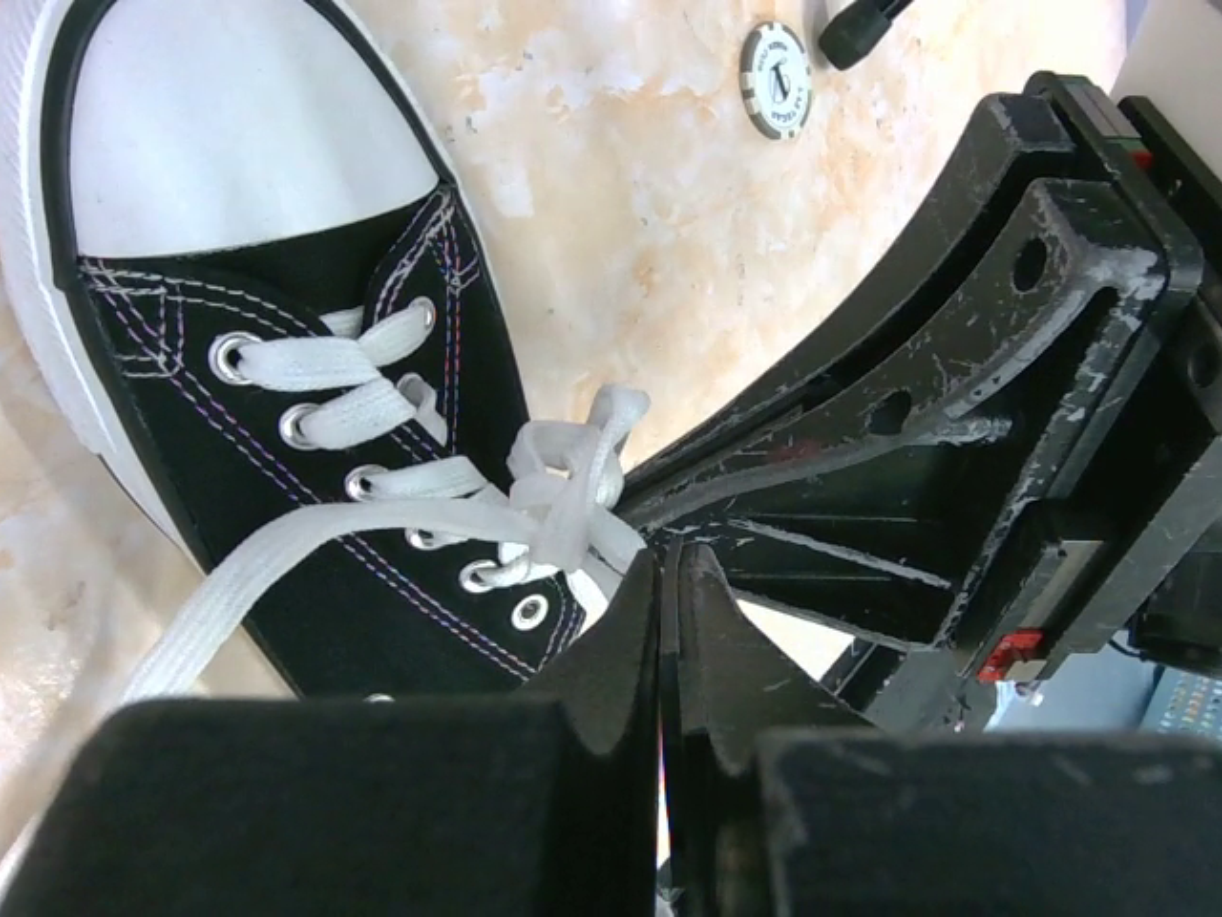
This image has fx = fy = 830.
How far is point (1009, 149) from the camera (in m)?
0.13
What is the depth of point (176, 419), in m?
0.14
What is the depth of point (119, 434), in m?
0.14
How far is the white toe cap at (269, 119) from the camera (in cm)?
14.5
